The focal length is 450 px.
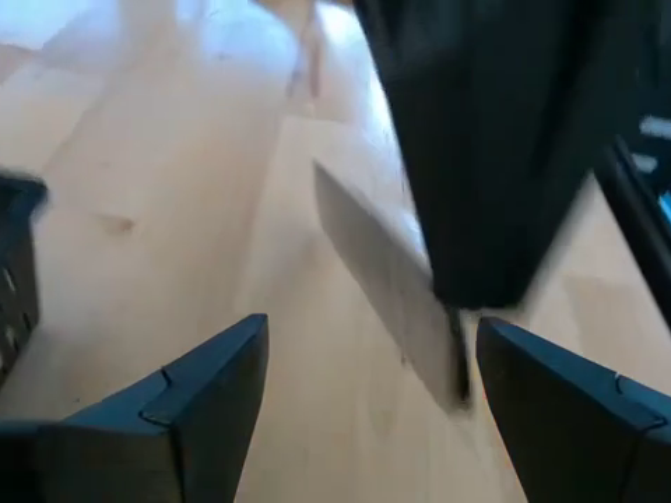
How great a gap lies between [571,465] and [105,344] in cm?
13.8

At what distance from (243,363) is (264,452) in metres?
0.065

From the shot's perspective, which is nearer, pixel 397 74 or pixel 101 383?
pixel 397 74

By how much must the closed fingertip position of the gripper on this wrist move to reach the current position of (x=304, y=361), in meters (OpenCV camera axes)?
(-0.020, 0.018, 0.049)

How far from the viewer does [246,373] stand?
0.283ft

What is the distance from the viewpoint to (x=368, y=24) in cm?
7.6

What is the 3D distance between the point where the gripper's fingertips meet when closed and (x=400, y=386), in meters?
0.058

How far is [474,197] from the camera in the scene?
61 millimetres

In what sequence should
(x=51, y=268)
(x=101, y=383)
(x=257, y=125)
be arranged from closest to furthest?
(x=101, y=383)
(x=51, y=268)
(x=257, y=125)

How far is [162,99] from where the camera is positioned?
243mm

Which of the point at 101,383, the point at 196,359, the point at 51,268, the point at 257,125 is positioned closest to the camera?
the point at 196,359

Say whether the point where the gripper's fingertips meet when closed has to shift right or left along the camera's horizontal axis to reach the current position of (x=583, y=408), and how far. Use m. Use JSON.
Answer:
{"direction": "right", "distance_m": 0.029}

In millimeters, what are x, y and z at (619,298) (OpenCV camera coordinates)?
(130, 21, 207)

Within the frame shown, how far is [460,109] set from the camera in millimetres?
58

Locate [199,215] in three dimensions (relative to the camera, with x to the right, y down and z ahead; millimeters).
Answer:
(-59, -15, 194)

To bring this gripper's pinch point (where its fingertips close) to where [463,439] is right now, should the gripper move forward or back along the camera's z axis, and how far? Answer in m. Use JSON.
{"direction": "forward", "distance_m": 0.041}

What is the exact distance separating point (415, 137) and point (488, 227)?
1.8 centimetres

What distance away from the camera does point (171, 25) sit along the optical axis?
0.977 feet

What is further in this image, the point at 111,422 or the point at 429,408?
the point at 429,408

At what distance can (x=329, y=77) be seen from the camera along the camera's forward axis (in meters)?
0.290

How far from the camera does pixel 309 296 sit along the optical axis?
176mm

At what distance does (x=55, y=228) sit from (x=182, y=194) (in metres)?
0.052

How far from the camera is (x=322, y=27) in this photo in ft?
1.102

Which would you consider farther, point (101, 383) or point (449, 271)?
point (101, 383)

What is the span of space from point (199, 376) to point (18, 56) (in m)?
0.266

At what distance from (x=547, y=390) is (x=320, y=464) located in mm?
83

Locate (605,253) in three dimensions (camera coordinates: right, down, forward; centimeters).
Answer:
(13.5, 0.1, 22.6)
